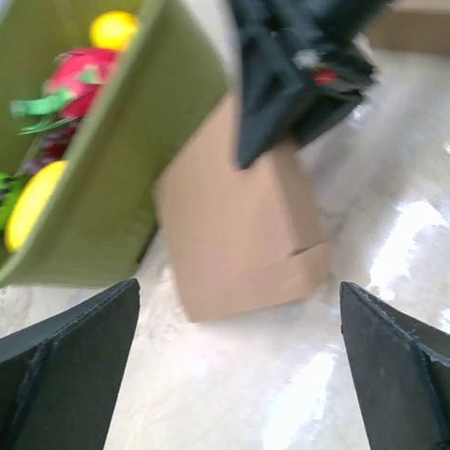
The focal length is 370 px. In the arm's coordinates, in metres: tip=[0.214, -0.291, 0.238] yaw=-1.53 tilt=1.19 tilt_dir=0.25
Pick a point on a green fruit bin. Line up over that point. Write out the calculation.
Green fruit bin: at (90, 236)
Going straight down, the gripper lands at: (357, 318)
Gap right in the picture ~ -0.238 m
Gap up in the picture ~ 0.080 m
Picture right, in the arm's axes = (cos(yaw), sin(yaw)) = (cos(-1.53), sin(-1.53)) = (0.041, -0.999)
Picture up, in the arm's axes = (-sin(yaw), cos(yaw)) = (0.999, 0.041)
Move = gap right * picture right + gap up * picture up = -0.238 * (0.041, -0.999) + 0.080 * (0.999, 0.041) = (0.070, 0.241) m
New position = tip + move = (0.214, -0.291) + (0.070, 0.241) = (0.284, -0.050) m
Distance to move = sqrt(0.070**2 + 0.241**2) = 0.251 m
Lined up to begin with (within 0.02 m)? 0.251 >= 0.02, so no
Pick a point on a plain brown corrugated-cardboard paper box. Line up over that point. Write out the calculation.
Plain brown corrugated-cardboard paper box: at (248, 247)
Going straight down, the gripper lands at: (357, 318)
Gap right in the picture ~ -0.053 m
Gap up in the picture ~ 0.047 m
Picture right, in the arm's axes = (cos(yaw), sin(yaw)) = (cos(-1.53), sin(-1.53)) = (0.041, -0.999)
Picture up, in the arm's axes = (-sin(yaw), cos(yaw)) = (0.999, 0.041)
Move = gap right * picture right + gap up * picture up = -0.053 * (0.041, -0.999) + 0.047 * (0.999, 0.041) = (0.045, 0.055) m
New position = tip + move = (0.214, -0.291) + (0.045, 0.055) = (0.259, -0.236) m
Distance to move = sqrt(0.045**2 + 0.055**2) = 0.071 m
Lined up to begin with (within 0.02 m)? 0.071 >= 0.02, so no
